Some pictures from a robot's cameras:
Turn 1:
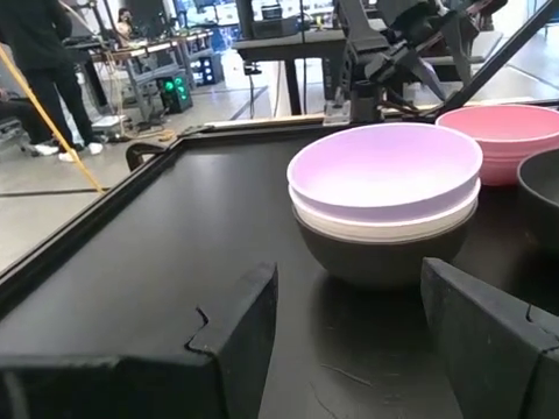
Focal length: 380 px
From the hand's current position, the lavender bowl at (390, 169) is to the right.
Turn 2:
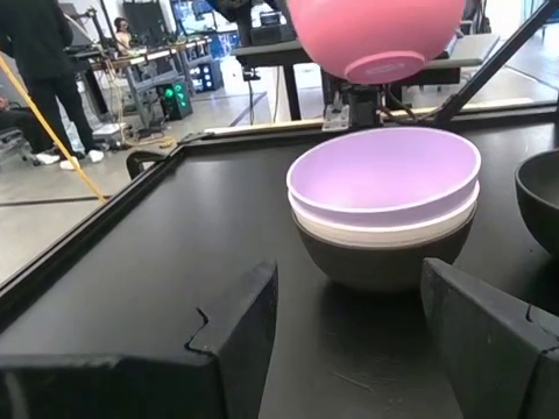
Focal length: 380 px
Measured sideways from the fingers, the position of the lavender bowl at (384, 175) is 0.051 m right.
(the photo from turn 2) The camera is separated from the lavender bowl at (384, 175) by 0.346 m.
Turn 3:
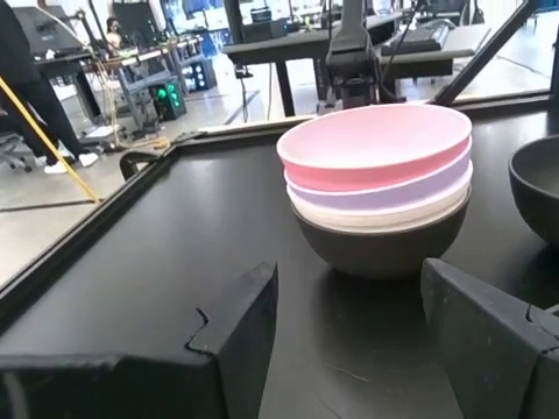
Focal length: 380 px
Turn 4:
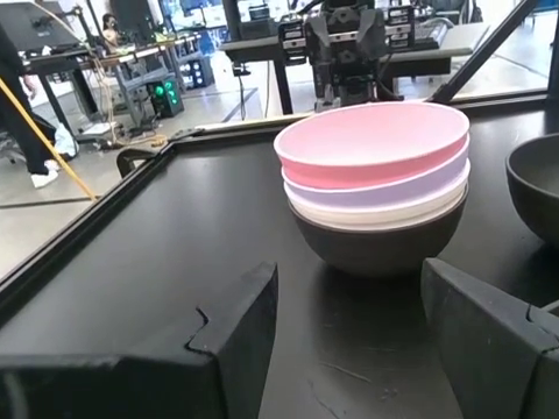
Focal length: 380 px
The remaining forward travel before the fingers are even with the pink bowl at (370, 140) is 0.269 m.
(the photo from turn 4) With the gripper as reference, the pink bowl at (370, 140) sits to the right.
